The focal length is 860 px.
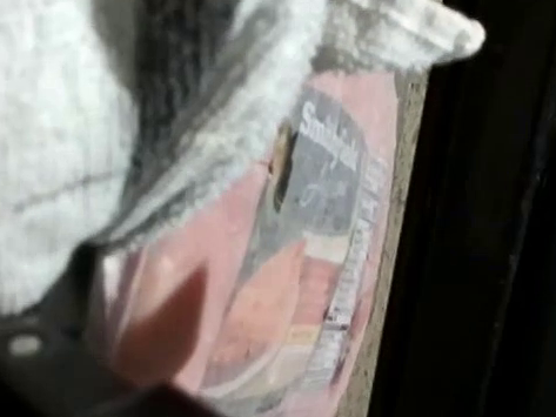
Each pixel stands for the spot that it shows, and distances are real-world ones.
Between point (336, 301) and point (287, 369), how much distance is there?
0.04m

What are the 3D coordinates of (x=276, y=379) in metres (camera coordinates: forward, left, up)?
(0.273, 0.001, -0.053)

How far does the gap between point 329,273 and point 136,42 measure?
18.8cm

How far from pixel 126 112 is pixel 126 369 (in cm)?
7.7

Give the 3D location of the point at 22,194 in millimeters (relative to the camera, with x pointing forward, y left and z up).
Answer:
(109, 33, 2)

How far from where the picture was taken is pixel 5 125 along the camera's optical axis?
10.0 centimetres

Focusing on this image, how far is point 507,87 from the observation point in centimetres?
39.8

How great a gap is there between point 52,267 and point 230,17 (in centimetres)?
4.5

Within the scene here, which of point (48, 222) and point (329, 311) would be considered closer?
point (48, 222)

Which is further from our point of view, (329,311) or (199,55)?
(329,311)

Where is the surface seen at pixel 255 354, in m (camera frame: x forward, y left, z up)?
(0.245, 0.007, -0.041)

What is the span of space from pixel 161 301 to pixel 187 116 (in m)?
0.07

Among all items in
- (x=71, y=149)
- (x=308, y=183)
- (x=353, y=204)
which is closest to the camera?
(x=71, y=149)

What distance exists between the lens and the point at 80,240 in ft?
0.42

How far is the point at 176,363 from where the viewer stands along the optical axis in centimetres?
19.7

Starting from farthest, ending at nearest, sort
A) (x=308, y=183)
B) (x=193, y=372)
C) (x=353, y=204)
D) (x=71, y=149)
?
(x=353, y=204), (x=308, y=183), (x=193, y=372), (x=71, y=149)

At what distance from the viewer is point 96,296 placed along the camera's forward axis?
15.1 centimetres

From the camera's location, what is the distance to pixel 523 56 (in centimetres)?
39.2

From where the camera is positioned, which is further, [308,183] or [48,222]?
[308,183]

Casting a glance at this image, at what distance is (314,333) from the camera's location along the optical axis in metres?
0.29

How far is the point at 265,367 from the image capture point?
256mm

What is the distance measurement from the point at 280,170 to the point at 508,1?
211 millimetres

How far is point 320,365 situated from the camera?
1.035 feet
